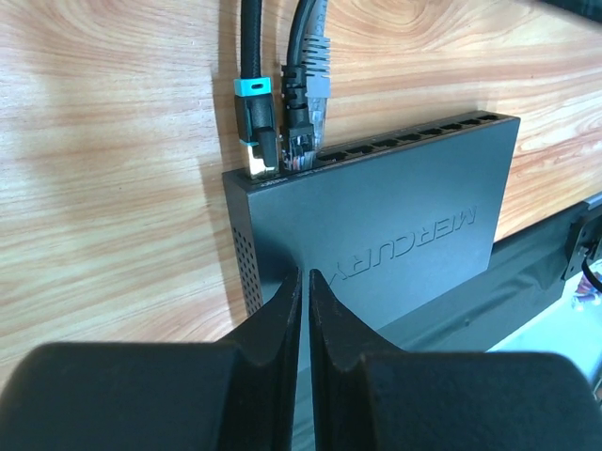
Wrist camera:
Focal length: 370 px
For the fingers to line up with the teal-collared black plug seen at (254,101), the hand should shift 1.7 cm left.
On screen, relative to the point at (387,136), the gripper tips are lower.
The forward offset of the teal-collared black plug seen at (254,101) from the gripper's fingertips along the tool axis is 3.0 cm.
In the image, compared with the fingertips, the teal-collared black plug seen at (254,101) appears higher.
